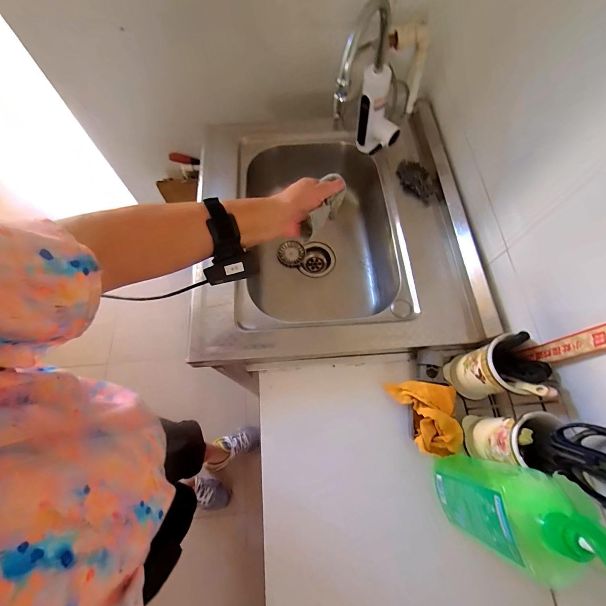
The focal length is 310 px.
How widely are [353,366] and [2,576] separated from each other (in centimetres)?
49.8

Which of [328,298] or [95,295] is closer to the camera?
[95,295]

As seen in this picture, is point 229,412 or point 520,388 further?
point 229,412

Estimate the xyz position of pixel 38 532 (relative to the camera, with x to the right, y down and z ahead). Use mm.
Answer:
(-169, 146, 194)

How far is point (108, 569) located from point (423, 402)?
45.7 cm

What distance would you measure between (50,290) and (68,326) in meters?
0.047

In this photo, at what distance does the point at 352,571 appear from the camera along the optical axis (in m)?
0.769

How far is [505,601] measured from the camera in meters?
0.587

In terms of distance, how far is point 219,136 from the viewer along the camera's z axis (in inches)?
27.78

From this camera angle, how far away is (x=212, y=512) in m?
1.090

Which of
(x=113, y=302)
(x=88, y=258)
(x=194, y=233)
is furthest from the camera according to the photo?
(x=113, y=302)

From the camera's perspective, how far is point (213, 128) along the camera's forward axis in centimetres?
71.7

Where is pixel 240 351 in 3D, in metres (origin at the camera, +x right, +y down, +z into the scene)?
(-0.111, 0.085, 0.542)

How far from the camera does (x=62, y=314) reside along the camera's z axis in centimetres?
26.4

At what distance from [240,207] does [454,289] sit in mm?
456

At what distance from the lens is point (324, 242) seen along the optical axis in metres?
0.809

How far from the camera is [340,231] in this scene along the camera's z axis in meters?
0.801

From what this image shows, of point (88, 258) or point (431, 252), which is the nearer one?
point (88, 258)

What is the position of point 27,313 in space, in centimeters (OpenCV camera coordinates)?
(-21.0, 0.8, 23.2)

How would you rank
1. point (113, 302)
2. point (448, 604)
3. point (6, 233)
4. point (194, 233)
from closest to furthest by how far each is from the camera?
point (6, 233) < point (194, 233) < point (448, 604) < point (113, 302)

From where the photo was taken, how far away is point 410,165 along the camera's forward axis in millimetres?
676

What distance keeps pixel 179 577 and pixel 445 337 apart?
1.174 meters

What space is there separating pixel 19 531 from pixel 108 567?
8.9 centimetres
